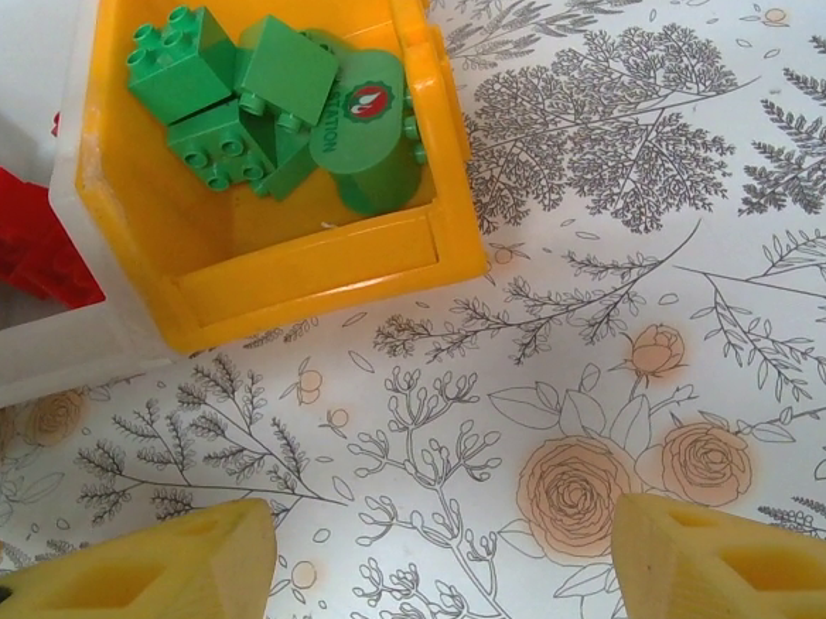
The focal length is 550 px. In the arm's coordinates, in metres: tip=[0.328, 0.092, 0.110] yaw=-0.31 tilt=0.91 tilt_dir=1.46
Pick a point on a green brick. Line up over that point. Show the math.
Green brick: at (183, 61)
Spot straight below the gripper: (515, 545)
Error right in the picture ≈ -0.095 m
Error up in the picture ≈ 0.154 m
Picture right, in the arm's axes = (cos(yaw), sin(yaw)) = (cos(-0.31), sin(-0.31)) = (0.952, -0.305)
Picture up, in the arm's axes = (-sin(yaw), cos(yaw)) = (0.305, 0.952)
Move = error right × picture right + error up × picture up = -0.095 × (0.952, -0.305) + 0.154 × (0.305, 0.952) = (-0.043, 0.176) m
New position = tip + move = (0.328, 0.092) + (-0.043, 0.176) = (0.285, 0.268) m
Length of the move = √((-0.043)² + 0.176²) = 0.181 m
Lined up before moving (within 0.02 m)? 0.181 ≥ 0.02, so no
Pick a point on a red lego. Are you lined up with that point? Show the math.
Red lego: at (28, 252)
Spot straight below the gripper: (515, 545)
Error right in the picture ≈ -0.202 m
Error up in the picture ≈ 0.122 m
Picture right, in the arm's axes = (cos(yaw), sin(yaw)) = (cos(-0.31), sin(-0.31)) = (0.952, -0.305)
Picture up, in the arm's axes = (-sin(yaw), cos(yaw)) = (0.305, 0.952)
Move = error right × picture right + error up × picture up = -0.202 × (0.952, -0.305) + 0.122 × (0.305, 0.952) = (-0.155, 0.178) m
New position = tip + move = (0.328, 0.092) + (-0.155, 0.178) = (0.173, 0.270) m
Length of the move = √((-0.155)² + 0.178²) = 0.236 m
Lined up (within 0.02 m)? 0.236 ≥ 0.02, so no
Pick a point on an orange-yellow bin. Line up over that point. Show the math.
Orange-yellow bin: at (227, 266)
Spot straight below the gripper: (515, 545)
Error right in the picture ≈ -0.086 m
Error up in the picture ≈ 0.088 m
Picture right, in the arm's axes = (cos(yaw), sin(yaw)) = (cos(-0.31), sin(-0.31)) = (0.952, -0.305)
Picture up, in the arm's axes = (-sin(yaw), cos(yaw)) = (0.305, 0.952)
Move = error right × picture right + error up × picture up = -0.086 × (0.952, -0.305) + 0.088 × (0.305, 0.952) = (-0.055, 0.110) m
New position = tip + move = (0.328, 0.092) + (-0.055, 0.110) = (0.273, 0.202) m
Length of the move = √((-0.055)² + 0.110²) = 0.123 m
Lined up before moving (within 0.02 m)? 0.123 ≥ 0.02, so no
